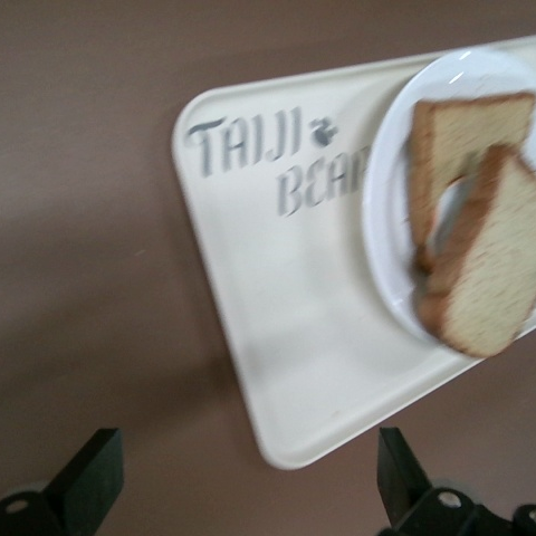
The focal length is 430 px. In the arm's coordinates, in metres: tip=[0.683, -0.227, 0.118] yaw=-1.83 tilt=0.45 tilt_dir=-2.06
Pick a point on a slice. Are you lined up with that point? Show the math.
Slice: at (511, 229)
Where the gripper would land: (179, 340)
Offset right in the image ≈ 0.228 m
Offset up in the image ≈ 0.061 m
Image right, in the arm's axes = (cos(yaw), sin(yaw)) = (cos(-1.83), sin(-1.83)) = (-0.256, -0.967)
Image up, in the arm's axes = (-sin(yaw), cos(yaw)) = (0.967, -0.256)
Move = offset right × image right + offset up × image up = 0.228 × (-0.256, -0.967) + 0.061 × (0.967, -0.256) = (0.001, -0.236) m
Target = tip + move = (0.683, -0.227) + (0.001, -0.236) = (0.684, -0.463) m
Distance to move = √(0.001² + (-0.236)²) = 0.236 m
Lined up (within 0.02 m)? 0.236 ≥ 0.02, so no
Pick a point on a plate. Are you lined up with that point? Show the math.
Plate: at (479, 72)
Where the gripper would land: (179, 340)
Offset right in the image ≈ 0.242 m
Offset up in the image ≈ 0.179 m
Image right, in the arm's axes = (cos(yaw), sin(yaw)) = (cos(-1.83), sin(-1.83)) = (-0.256, -0.967)
Image up, in the arm's axes = (-sin(yaw), cos(yaw)) = (0.967, -0.256)
Move = offset right × image right + offset up × image up = 0.242 × (-0.256, -0.967) + 0.179 × (0.967, -0.256) = (0.111, -0.280) m
Target = tip + move = (0.683, -0.227) + (0.111, -0.280) = (0.794, -0.507) m
Distance to move = √(0.111² + (-0.280)²) = 0.301 m
Lined up (within 0.02 m)? 0.301 ≥ 0.02, so no
